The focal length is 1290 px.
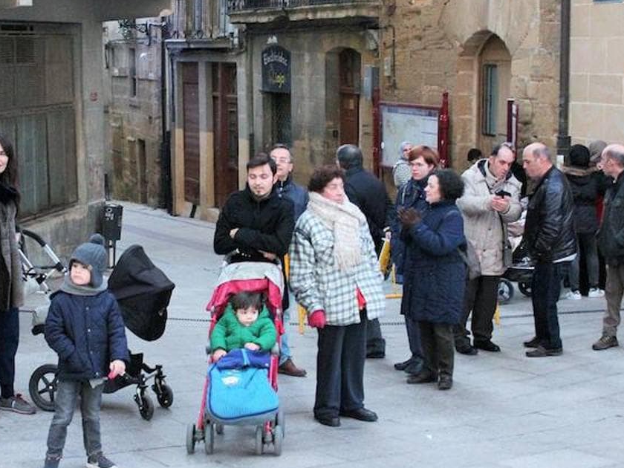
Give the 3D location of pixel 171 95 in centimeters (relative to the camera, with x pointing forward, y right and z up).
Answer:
(3260, -356, 352)

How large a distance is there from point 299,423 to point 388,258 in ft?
22.2

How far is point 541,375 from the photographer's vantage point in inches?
412

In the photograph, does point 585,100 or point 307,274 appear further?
point 585,100

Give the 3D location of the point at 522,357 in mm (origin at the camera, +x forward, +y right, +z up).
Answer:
(11133, 1793, -1054)

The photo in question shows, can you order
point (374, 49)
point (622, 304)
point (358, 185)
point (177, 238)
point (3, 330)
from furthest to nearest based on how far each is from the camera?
point (177, 238)
point (374, 49)
point (622, 304)
point (358, 185)
point (3, 330)

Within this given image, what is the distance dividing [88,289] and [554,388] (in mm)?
4265

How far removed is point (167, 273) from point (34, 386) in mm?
9556

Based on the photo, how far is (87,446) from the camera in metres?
7.32

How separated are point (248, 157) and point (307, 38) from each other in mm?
3723

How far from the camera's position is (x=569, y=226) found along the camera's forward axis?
35.8ft

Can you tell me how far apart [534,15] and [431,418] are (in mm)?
9476

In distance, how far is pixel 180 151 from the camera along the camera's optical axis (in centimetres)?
3249

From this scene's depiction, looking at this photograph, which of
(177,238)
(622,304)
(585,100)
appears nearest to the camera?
(622,304)

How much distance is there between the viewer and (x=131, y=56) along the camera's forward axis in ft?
117

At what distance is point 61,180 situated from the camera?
16887 millimetres

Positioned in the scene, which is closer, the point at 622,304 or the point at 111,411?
the point at 111,411

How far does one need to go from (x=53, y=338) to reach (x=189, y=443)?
1.20 metres

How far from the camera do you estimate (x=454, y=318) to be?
951 cm

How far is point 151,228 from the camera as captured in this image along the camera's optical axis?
28.9 metres

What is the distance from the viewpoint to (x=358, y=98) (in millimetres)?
23716

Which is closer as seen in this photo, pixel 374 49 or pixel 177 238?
pixel 374 49

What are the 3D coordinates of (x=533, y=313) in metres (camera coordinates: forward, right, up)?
(11.75, 1.99, -0.71)
